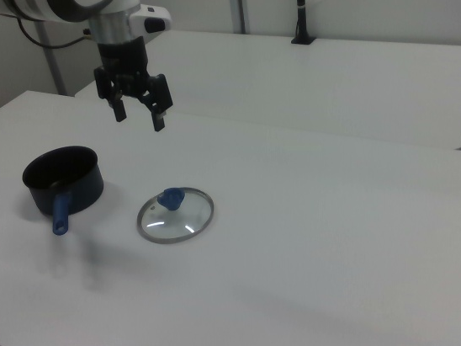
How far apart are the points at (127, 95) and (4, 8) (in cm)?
23.6
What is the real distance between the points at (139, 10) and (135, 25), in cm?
2.6
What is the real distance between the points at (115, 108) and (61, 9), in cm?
26.3
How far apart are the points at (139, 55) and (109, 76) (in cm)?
8.4
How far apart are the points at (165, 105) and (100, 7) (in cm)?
19.7
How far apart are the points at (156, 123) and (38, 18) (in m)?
0.26
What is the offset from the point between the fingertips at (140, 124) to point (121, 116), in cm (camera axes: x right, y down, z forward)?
-3.9, -1.5, 1.7
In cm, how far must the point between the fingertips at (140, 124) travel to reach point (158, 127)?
5.1
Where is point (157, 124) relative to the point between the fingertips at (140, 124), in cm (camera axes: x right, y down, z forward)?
3.6, 0.2, -3.7
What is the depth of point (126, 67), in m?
0.83
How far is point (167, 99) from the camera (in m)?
0.86
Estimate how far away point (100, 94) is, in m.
0.92
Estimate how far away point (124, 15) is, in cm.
78.1
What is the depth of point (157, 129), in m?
0.89
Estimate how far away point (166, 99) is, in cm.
86.2
